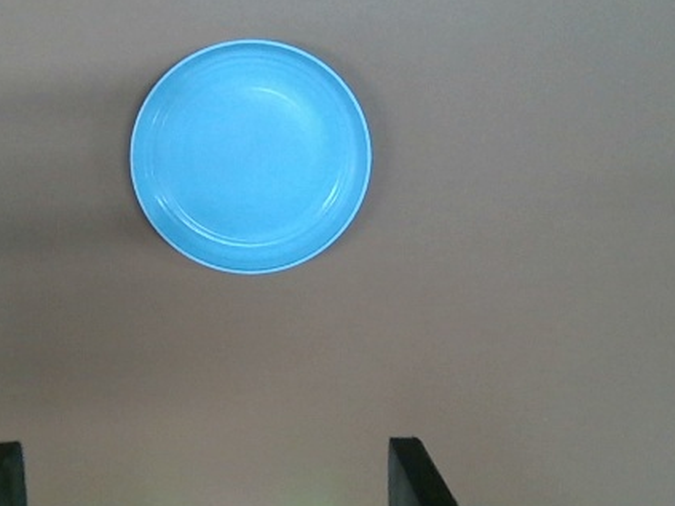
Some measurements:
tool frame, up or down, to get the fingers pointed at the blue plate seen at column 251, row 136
up
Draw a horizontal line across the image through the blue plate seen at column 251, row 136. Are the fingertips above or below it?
below
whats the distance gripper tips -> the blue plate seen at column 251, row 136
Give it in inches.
around 14.7 inches
